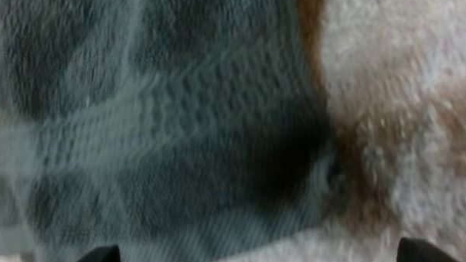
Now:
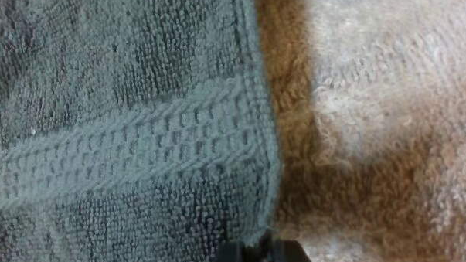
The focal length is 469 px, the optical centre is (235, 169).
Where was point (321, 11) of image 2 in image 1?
out of view
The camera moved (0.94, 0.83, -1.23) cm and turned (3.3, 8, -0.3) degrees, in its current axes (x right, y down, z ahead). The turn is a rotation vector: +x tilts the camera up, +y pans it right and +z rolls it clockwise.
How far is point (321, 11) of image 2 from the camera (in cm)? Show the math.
Match in image 1: out of view, so can't triangulate
Depth by eye: about 14.6 cm
